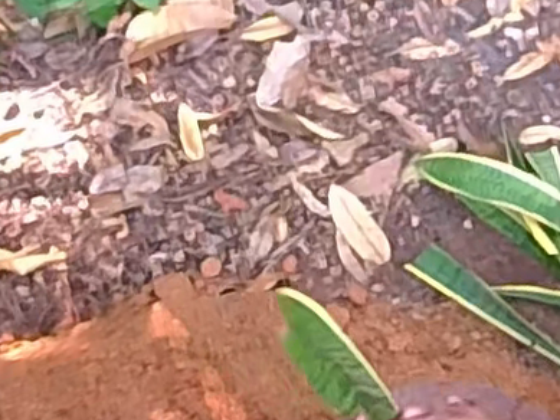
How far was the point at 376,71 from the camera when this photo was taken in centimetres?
120.6

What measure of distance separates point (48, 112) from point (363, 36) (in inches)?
17.12

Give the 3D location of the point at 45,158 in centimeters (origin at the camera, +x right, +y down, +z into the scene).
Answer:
(-30.0, -6.5, 114.1)

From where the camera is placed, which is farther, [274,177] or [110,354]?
[274,177]

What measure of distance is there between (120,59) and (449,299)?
0.533 m

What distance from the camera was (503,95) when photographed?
1.173 meters

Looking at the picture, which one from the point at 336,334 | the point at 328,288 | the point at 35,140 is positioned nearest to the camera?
the point at 336,334

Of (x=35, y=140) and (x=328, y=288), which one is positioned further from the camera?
(x=35, y=140)

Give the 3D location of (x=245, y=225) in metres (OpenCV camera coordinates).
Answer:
(-0.043, 0.019, 1.098)

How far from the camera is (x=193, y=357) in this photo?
0.911m

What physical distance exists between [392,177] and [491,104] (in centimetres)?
17.0

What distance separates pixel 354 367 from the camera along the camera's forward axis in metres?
0.563

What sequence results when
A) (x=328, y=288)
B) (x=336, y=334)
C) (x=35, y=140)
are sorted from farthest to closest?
(x=35, y=140), (x=328, y=288), (x=336, y=334)

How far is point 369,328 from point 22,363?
14.69 inches

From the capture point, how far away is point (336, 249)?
42.36 inches

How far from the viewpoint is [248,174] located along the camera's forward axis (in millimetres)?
1134

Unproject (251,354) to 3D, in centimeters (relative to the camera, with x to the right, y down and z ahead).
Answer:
(-3.0, 15.0, 92.3)

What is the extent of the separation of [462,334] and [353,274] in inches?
5.83

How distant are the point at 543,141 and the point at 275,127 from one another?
13.49 inches

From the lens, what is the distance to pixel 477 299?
3.294ft

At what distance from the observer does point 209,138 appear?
3.832 ft

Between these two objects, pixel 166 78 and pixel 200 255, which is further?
pixel 166 78

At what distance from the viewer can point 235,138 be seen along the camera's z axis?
117.0cm
